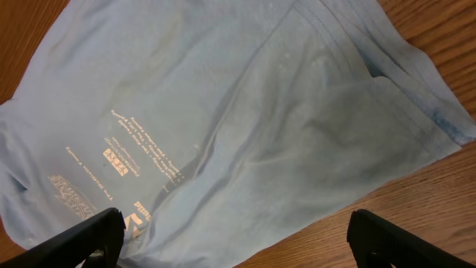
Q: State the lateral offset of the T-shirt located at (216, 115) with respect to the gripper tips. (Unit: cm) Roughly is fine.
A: 2 centimetres to the left
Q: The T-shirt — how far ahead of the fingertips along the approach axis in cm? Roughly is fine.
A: 16 centimetres
